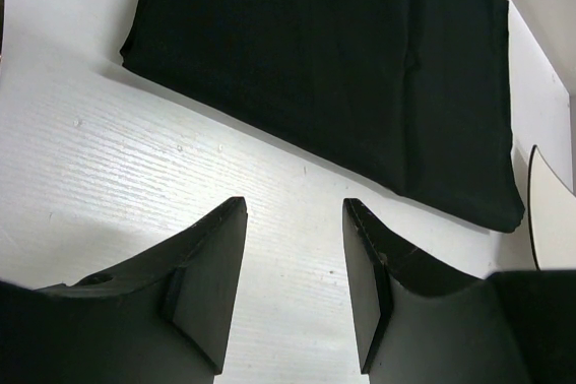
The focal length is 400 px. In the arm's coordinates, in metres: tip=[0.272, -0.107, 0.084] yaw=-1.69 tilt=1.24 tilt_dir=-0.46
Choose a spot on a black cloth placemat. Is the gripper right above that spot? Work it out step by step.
Black cloth placemat: pixel (347, 33)
Where the gripper would land: (196, 219)
Error right in the image ≈ 0.104 m
Error up in the image ≈ 0.140 m
Image right, in the arm's axes = (cos(yaw), sin(yaw)) = (cos(-1.69), sin(-1.69)) = (-0.119, -0.993)
Image up, in the arm's axes = (-sin(yaw), cos(yaw)) = (0.993, -0.119)
Move = error right · image right + error up · image up = 0.104 · (-0.119, -0.993) + 0.140 · (0.993, -0.119) = (0.127, -0.120) m
Goal = tip + move = (0.272, -0.107) + (0.127, -0.120) = (0.399, -0.227) m
Distance to move = √(0.127² + (-0.120)²) = 0.175 m
Lined up (within 0.02 m)? 0.175 ≥ 0.02, so no
